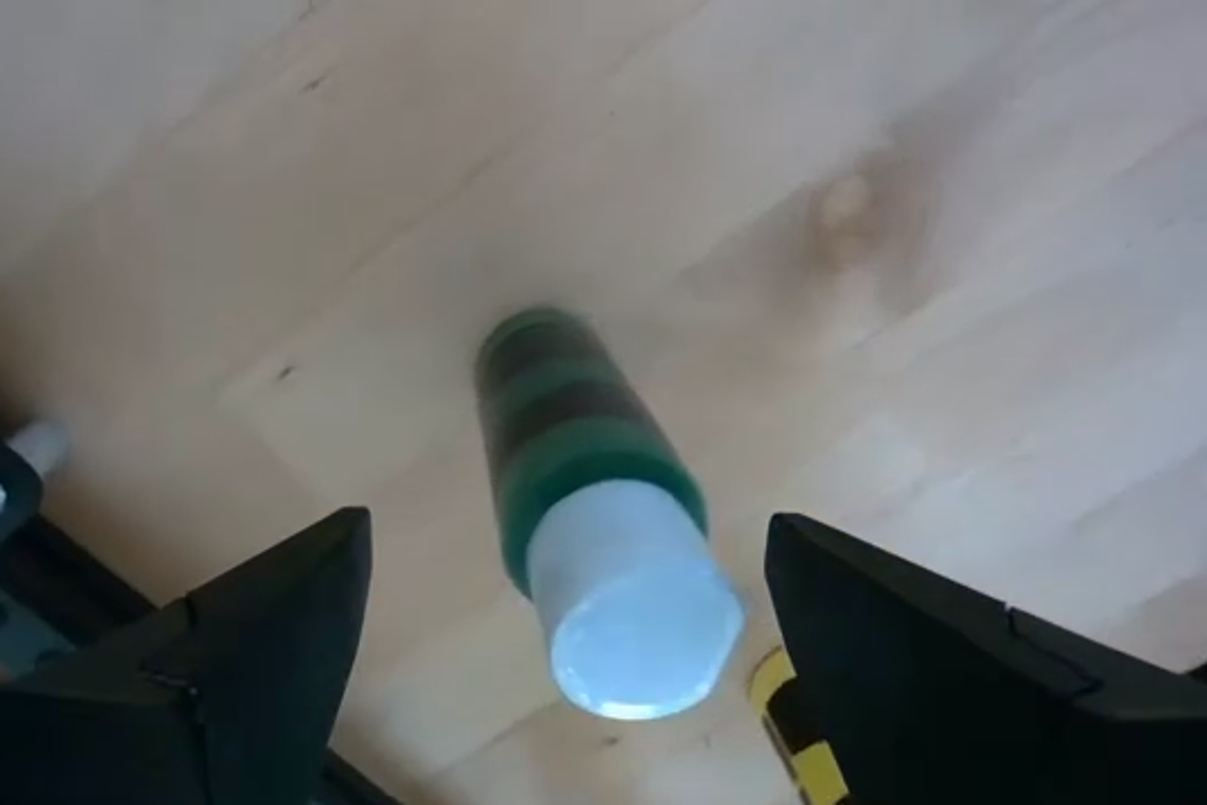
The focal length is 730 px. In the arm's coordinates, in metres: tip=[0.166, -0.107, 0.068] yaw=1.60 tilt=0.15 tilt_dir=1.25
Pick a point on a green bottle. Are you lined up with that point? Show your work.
Green bottle: pixel (595, 521)
Where the gripper would land: (567, 541)
Offset right in the image ≈ 0.002 m
Offset up in the image ≈ 0.006 m
Image right, in the arm's axes = (cos(yaw), sin(yaw)) = (cos(1.60), sin(1.60)) = (-0.029, 1.000)
Image up, in the arm's axes = (-sin(yaw), cos(yaw)) = (-1.000, -0.029)
Move = offset right × image right + offset up × image up = 0.002 × (-0.029, 1.000) + 0.006 × (-1.000, -0.029) = (-0.006, 0.002) m
Target = tip + move = (0.166, -0.107) + (-0.006, 0.002) = (0.160, -0.105) m
Distance to move = √((-0.006)² + 0.002²) = 0.006 m
Lined up (within 0.02 m)? 0.006 < 0.02, so yes
